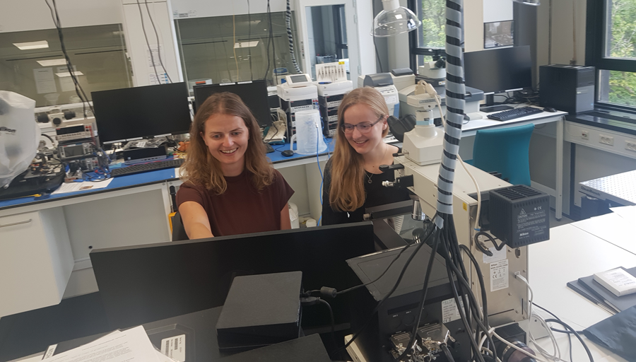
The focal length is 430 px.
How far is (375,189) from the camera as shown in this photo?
6.03 feet

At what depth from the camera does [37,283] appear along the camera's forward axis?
103 inches

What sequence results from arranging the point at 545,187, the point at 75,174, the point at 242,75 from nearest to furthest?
the point at 75,174
the point at 545,187
the point at 242,75

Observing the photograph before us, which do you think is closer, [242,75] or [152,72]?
[152,72]

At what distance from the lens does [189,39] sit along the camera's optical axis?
488 centimetres

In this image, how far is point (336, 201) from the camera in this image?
179cm

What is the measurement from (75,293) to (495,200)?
3.15m

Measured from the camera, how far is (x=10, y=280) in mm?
2562

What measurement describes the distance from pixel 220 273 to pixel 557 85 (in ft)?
11.1

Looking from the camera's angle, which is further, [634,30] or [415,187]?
[634,30]

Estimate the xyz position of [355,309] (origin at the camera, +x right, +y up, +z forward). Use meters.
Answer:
(0.07, -0.24, 0.81)

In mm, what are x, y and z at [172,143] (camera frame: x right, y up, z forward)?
(-1123, 292, 3344)

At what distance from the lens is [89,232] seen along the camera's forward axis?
3.16 m

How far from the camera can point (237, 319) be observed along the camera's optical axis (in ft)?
1.97

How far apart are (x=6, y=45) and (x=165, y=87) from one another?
2.48m

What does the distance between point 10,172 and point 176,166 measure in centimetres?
94

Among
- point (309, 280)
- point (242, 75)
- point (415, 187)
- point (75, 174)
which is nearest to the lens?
point (309, 280)

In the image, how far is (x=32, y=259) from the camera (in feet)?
8.48

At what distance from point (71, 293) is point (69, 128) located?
1172 millimetres

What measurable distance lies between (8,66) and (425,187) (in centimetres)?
487

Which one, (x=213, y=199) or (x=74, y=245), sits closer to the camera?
(x=213, y=199)

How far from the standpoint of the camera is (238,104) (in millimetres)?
1788

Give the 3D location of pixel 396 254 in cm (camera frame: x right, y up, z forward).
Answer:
(16, -15, 87)
